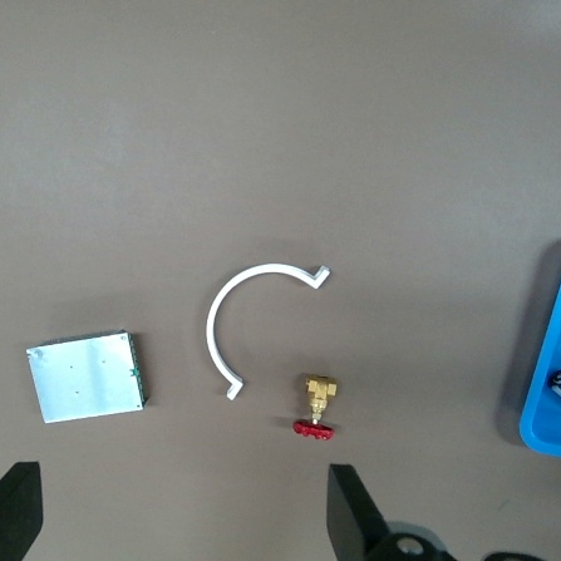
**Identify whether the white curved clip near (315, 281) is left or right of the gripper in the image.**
Right.

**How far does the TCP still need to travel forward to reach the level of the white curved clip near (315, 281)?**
About 41.9 cm.

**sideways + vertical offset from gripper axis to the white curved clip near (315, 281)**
12.9 cm to the right; 5.5 cm up.

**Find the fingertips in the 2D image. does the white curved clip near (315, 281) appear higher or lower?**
Higher.

